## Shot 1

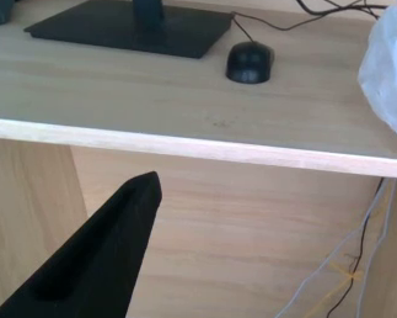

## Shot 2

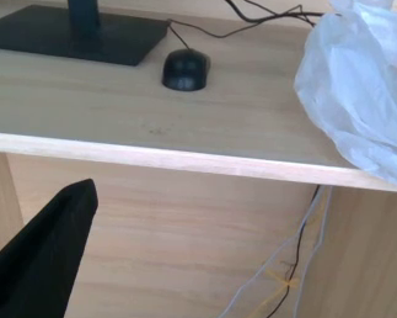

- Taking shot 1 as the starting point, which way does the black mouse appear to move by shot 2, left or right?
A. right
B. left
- B
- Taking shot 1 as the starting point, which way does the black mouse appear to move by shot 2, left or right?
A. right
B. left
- B
